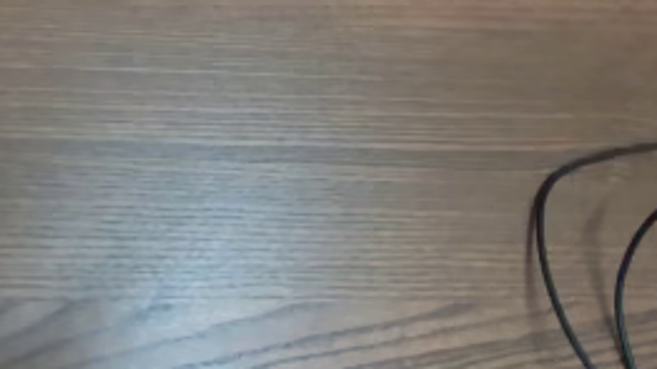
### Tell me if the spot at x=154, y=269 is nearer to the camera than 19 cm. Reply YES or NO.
NO

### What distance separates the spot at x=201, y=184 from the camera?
Approx. 47.1 cm

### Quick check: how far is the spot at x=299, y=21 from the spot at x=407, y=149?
Approx. 10.5 cm

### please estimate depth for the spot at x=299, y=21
Approx. 51.5 cm

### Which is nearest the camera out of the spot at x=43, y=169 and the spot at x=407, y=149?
The spot at x=43, y=169

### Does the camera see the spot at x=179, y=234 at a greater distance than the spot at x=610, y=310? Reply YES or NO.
NO

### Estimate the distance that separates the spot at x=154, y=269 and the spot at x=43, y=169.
Approx. 8.4 cm

